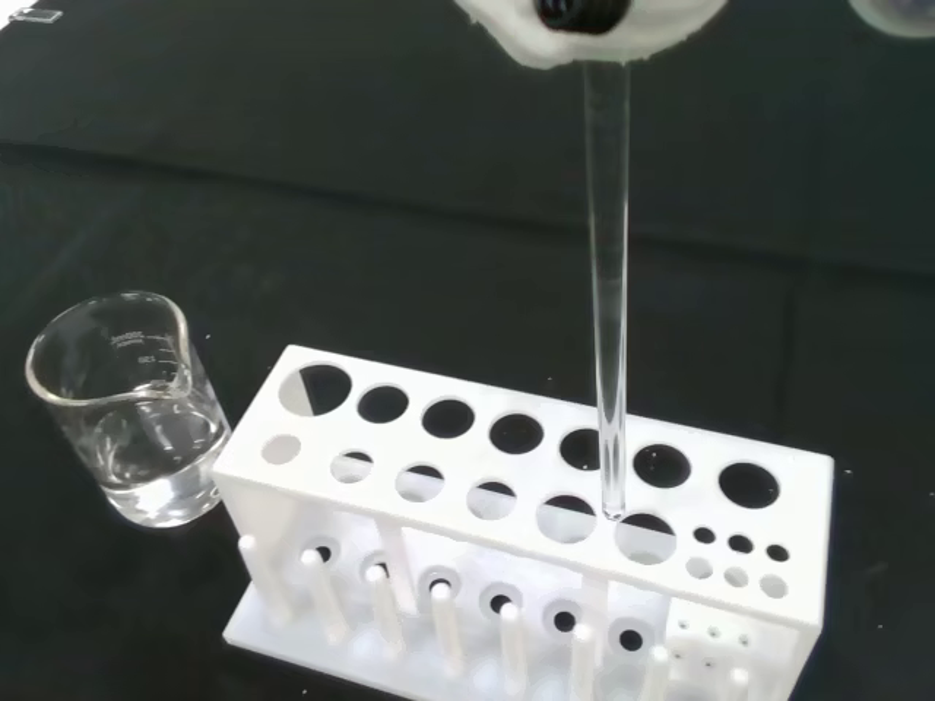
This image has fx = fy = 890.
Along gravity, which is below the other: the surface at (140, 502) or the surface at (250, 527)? The surface at (140, 502)
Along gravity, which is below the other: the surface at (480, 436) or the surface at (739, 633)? The surface at (739, 633)
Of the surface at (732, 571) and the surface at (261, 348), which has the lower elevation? The surface at (261, 348)
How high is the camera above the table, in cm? 37.2 centimetres
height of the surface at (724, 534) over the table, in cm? 9.0 centimetres
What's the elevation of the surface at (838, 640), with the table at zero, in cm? 0.0 centimetres
